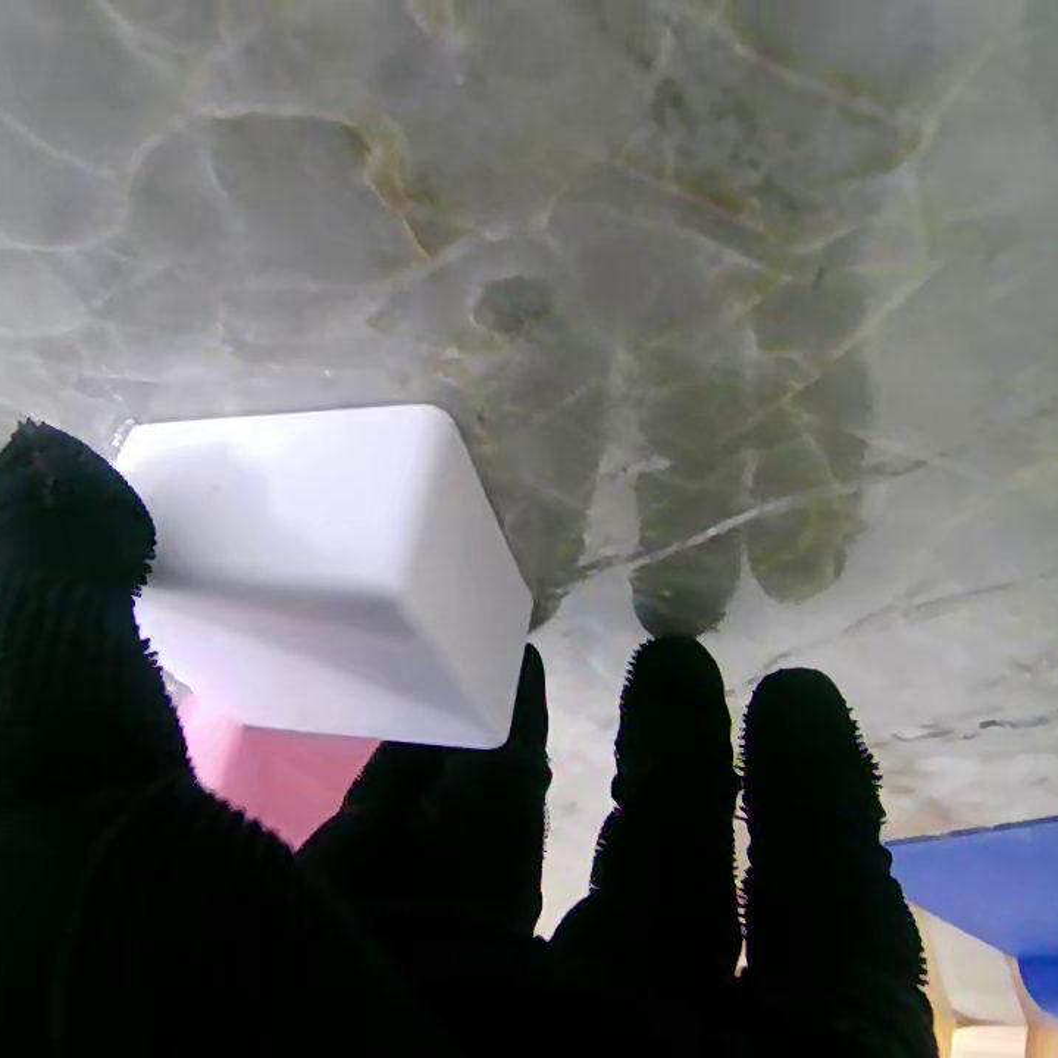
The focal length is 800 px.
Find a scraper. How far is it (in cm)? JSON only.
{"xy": [326, 567], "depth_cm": 9.8}
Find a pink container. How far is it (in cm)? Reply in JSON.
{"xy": [269, 772], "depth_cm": 19.9}
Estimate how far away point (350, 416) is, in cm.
11.6
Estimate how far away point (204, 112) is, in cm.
8.3
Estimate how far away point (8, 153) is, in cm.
9.4
